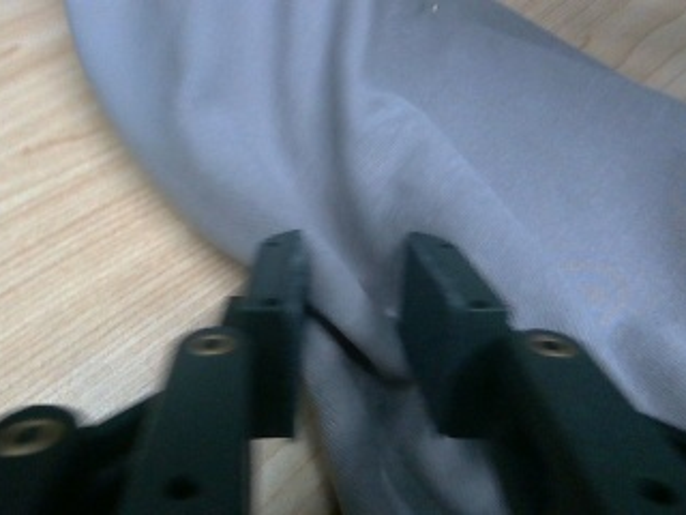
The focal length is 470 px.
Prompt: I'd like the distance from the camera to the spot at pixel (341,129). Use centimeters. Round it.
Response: around 15 centimeters

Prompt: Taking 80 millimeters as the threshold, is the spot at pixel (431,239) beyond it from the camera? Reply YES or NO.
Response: YES

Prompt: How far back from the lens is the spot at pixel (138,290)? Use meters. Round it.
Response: around 0.12 meters

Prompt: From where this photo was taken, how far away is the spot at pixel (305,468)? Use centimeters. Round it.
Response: around 9 centimeters

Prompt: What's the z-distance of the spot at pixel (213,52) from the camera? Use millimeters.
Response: around 162 millimeters

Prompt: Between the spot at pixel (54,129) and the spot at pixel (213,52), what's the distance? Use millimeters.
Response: around 60 millimeters

